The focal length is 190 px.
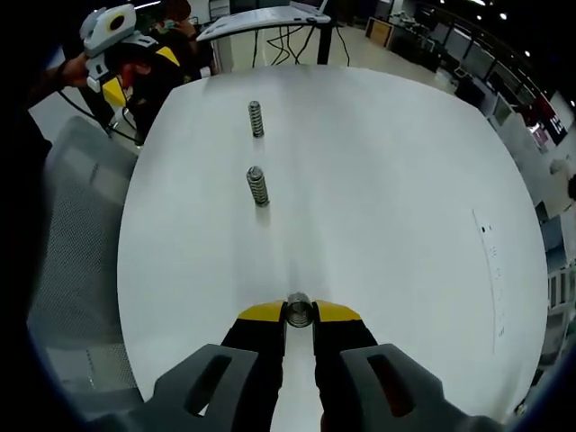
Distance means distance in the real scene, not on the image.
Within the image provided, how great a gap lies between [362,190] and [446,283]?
172mm

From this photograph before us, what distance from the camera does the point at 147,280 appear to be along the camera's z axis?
0.17 meters

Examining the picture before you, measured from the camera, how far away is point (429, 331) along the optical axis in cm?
15.8

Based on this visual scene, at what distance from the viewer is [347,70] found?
367mm

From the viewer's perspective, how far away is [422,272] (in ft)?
0.61

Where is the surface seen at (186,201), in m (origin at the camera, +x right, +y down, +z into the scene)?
(-0.136, -0.024, 0.210)

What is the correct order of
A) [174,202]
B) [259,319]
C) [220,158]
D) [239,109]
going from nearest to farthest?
1. [259,319]
2. [174,202]
3. [220,158]
4. [239,109]

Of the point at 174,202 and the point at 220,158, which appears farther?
the point at 220,158

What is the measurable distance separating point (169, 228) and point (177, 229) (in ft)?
0.04

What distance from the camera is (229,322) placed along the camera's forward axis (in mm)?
162

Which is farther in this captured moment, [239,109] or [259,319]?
[239,109]

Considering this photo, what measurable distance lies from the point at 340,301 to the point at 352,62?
324.9 centimetres

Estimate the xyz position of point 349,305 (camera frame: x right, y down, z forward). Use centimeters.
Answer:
(5.5, 8.6, 17.3)

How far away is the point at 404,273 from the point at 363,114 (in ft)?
0.88

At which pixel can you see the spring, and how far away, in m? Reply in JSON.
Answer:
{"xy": [299, 310], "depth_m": 0.108}

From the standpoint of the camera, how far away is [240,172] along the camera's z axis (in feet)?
0.75

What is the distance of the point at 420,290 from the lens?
179 millimetres

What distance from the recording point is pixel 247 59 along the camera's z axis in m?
1.90
